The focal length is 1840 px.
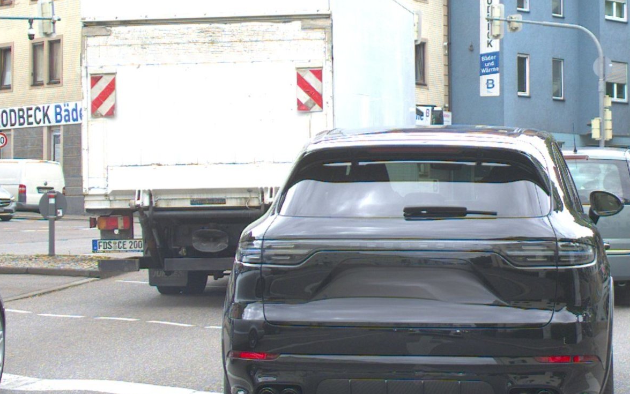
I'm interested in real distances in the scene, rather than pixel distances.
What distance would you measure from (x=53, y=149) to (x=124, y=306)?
51.2 metres

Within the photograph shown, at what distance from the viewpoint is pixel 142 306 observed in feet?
60.7

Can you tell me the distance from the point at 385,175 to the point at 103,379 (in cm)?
443

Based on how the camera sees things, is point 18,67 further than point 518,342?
Yes

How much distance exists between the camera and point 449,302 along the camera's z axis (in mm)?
8410

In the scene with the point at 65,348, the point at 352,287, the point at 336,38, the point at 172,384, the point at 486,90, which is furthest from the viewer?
the point at 486,90

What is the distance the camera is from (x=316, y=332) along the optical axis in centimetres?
845

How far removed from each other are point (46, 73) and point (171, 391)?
5853 centimetres

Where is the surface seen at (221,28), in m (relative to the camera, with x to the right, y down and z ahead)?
(-0.91, -1.62, 17.82)

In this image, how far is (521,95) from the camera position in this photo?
6928 centimetres

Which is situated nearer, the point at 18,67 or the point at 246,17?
the point at 246,17

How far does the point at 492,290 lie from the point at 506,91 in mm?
61649

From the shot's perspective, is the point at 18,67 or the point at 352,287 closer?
the point at 352,287

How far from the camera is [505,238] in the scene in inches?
326

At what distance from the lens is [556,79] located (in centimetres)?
7120

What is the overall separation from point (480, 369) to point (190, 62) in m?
9.97

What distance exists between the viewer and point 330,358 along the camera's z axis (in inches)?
335

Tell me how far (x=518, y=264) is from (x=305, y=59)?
956cm

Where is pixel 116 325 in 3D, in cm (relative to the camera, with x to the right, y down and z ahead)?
(-178, 114, 1655)

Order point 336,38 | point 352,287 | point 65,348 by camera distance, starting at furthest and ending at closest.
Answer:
1. point 336,38
2. point 65,348
3. point 352,287

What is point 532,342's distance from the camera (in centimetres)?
827

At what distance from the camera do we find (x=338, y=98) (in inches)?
691

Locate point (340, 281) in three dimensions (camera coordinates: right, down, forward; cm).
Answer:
(12, 38, 829)
